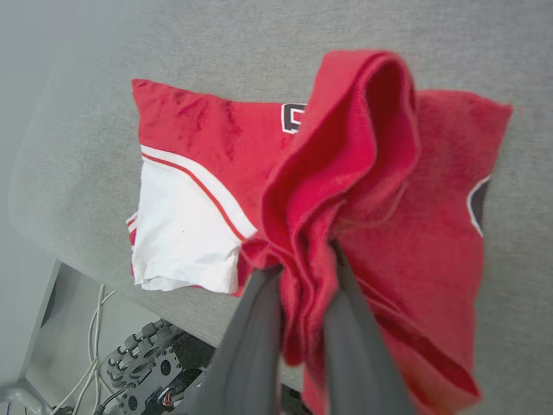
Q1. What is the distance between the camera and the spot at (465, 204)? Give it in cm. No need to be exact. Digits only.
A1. 15

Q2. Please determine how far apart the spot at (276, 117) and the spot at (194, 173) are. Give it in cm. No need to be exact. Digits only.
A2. 8

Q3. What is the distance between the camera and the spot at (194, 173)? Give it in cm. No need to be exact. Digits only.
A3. 24

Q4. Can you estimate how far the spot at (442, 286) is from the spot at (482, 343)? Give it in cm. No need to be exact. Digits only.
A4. 4

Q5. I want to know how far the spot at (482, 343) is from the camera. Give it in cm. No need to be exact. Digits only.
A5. 15

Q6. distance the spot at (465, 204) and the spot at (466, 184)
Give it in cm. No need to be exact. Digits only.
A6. 1

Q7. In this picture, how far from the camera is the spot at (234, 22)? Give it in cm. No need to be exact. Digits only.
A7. 29

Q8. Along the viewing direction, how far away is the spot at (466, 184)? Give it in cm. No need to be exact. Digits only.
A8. 15

